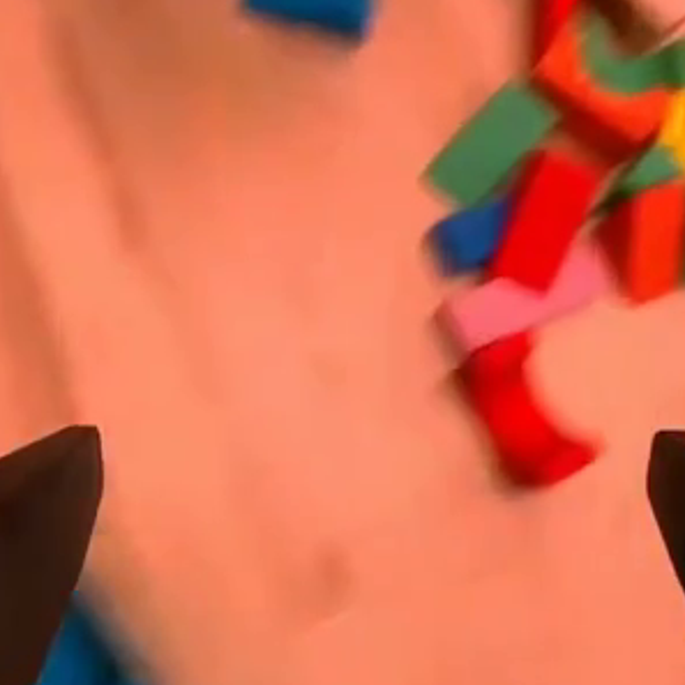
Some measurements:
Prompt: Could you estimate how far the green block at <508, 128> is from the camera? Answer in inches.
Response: In this image, the depth of the green block at <508, 128> is roughly 13.6 inches.

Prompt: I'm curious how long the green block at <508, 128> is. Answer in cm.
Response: The longest measurement of the green block at <508, 128> is around 6.1 centimeters.

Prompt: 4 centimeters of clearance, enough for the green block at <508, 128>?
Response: Yes

